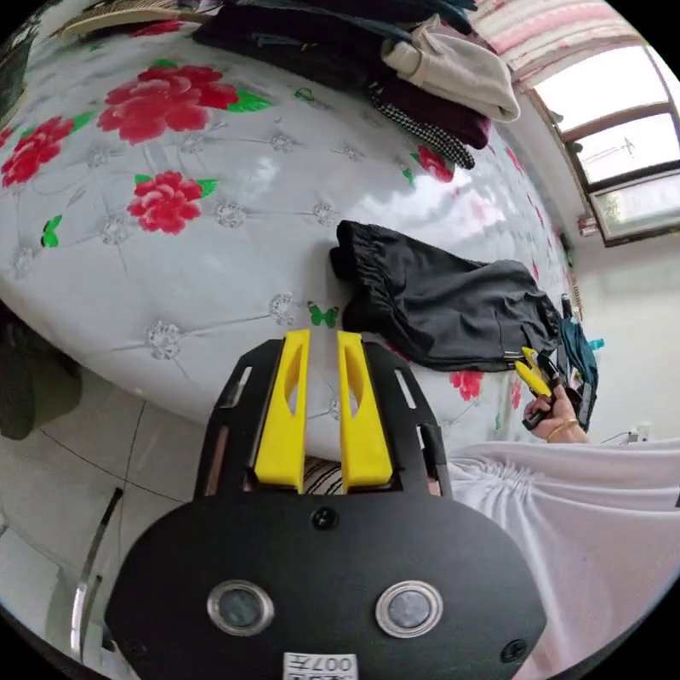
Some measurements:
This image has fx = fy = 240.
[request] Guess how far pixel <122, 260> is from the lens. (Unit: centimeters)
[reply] 15.8 cm
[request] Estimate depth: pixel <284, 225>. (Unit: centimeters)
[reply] 24.9 cm
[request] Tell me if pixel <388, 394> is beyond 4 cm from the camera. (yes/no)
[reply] Yes
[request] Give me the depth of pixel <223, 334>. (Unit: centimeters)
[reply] 20.8 cm
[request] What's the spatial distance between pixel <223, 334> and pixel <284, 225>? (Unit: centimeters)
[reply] 14.0 cm
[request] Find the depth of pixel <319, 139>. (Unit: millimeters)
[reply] 284 mm
